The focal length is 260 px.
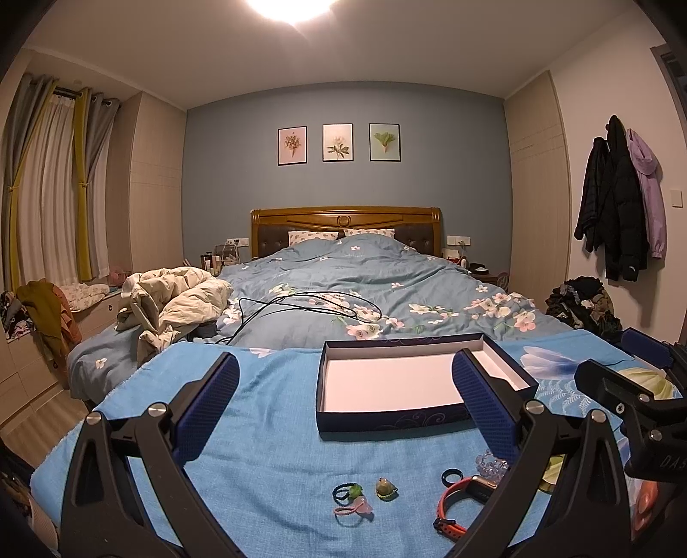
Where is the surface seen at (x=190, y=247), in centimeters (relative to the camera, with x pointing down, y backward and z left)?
(-34.7, -261.9, 174.8)

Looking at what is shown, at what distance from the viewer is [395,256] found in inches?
75.93

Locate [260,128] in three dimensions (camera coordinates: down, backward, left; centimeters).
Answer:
(-153.8, -231.7, 87.4)

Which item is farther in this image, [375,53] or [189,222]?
[189,222]

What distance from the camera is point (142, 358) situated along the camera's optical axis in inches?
21.07

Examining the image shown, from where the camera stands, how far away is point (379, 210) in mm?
2376

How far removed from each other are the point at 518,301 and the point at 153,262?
9.413 ft

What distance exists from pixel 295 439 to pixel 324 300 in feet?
2.217

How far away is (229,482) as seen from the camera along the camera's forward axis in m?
0.178

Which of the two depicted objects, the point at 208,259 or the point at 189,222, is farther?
the point at 189,222

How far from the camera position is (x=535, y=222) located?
6.335ft

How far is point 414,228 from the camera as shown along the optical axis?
2343 mm

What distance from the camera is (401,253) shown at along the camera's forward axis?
203.1cm

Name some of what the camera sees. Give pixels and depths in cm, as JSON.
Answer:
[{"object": "blue cloth", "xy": [266, 434], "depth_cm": 25.5}]

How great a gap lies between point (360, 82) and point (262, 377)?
2805 mm

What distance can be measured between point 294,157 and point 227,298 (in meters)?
1.856

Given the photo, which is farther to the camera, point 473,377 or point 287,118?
point 287,118

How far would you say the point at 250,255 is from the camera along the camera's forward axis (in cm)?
255.6
